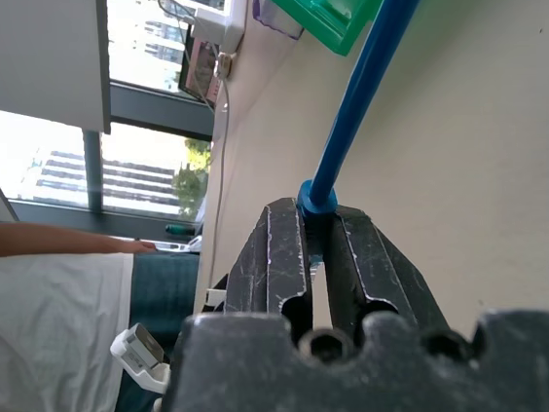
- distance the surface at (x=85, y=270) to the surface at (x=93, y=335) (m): 0.135
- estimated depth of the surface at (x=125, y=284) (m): 0.813
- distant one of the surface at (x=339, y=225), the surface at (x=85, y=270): surface at (x=85, y=270)
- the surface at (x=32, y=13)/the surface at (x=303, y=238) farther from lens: surface at (x=32, y=13)
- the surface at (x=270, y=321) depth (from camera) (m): 0.050
